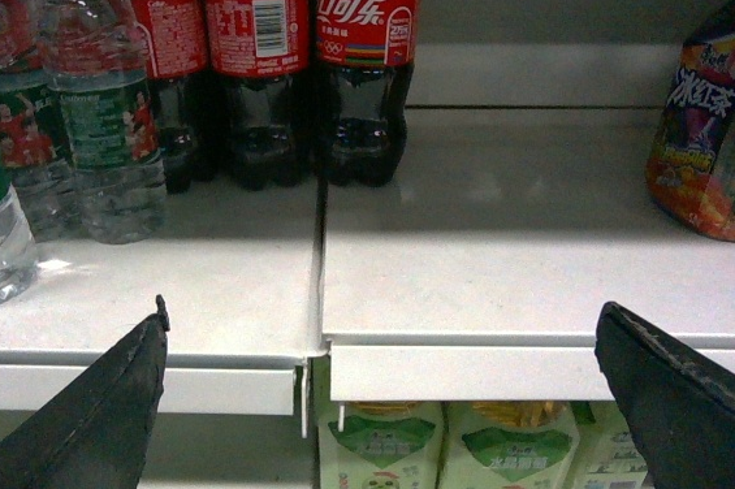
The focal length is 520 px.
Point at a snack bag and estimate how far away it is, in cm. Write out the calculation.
Position in the image: (510, 450)
Edge pixels: (445, 455), (573, 455)
Size in pixels = 573 - 445 = 128 px
Actual size ~ 9.5 cm
Depth = focal length * actual size / size in pixels = 520 * 9.5 / 128 = 38.6 cm
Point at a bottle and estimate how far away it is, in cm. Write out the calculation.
Position in the image: (91, 44)
Edge pixels: (47, 74), (145, 53)
Size in pixels = sqrt((145 - 47)**2 + (74 - 53)**2) = 100 px
Actual size ~ 6.0 cm
Depth = focal length * actual size / size in pixels = 520 * 6.0 / 100 = 31.2 cm
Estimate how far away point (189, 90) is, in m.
0.403
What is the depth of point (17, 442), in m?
0.067
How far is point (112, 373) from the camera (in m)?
0.080
